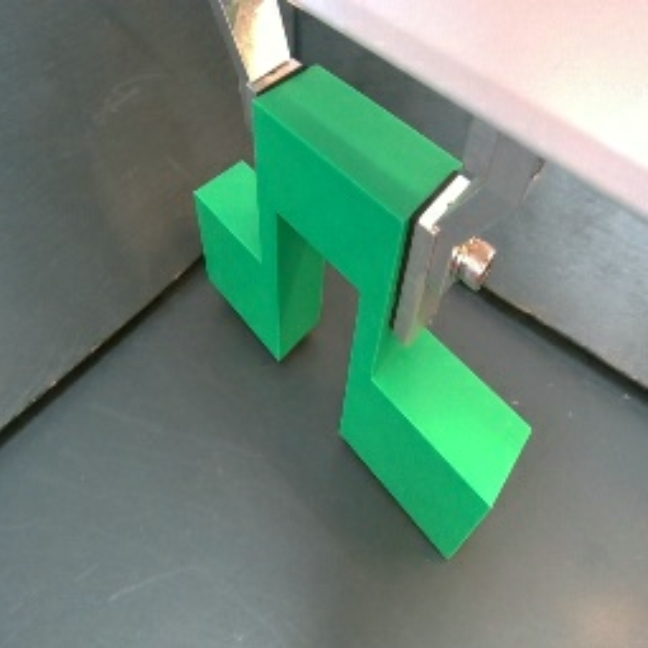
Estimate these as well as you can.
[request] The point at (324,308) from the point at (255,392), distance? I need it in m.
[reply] about 0.056 metres
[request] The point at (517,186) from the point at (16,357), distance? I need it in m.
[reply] about 0.212 metres
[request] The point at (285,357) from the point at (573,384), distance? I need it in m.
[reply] about 0.150 metres
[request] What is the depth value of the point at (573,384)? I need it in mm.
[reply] about 207 millimetres
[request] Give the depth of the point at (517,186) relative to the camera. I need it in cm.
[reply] about 9.3 centimetres
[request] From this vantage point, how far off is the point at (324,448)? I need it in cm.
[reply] about 18.6 centimetres
